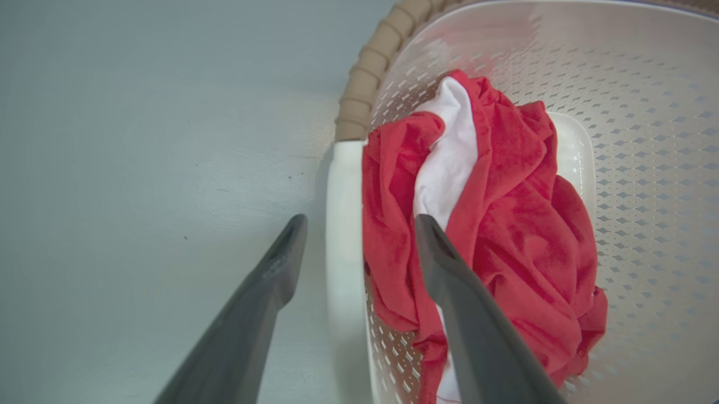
What distance separates the point at 540,253 from the camera, in mm? Leave out the unit.
141

